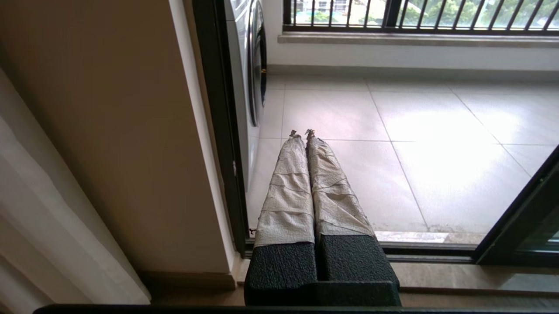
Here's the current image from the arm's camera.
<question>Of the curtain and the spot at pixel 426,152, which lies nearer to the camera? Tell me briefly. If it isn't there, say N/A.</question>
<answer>The curtain is nearer.</answer>
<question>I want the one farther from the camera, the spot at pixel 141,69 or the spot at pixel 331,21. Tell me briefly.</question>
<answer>The farther one is the spot at pixel 331,21.</answer>
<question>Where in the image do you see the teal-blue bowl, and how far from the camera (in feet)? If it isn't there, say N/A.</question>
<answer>N/A</answer>
